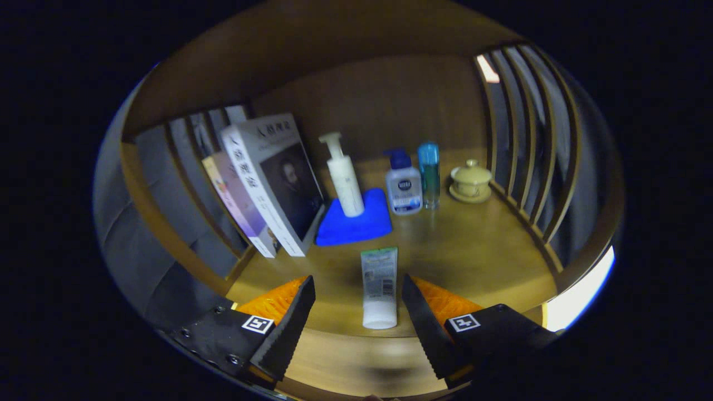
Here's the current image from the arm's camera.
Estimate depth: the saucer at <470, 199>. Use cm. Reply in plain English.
The depth of the saucer at <470, 199> is 30.5 cm.

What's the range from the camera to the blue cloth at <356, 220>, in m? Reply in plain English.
From the lens, the blue cloth at <356, 220> is about 0.325 m away.

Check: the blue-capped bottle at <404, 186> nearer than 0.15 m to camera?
no

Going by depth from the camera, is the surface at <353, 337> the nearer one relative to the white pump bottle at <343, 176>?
yes

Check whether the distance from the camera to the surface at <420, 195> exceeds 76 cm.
no

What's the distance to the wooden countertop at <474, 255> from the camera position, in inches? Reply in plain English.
The range from the camera to the wooden countertop at <474, 255> is 8.5 in.

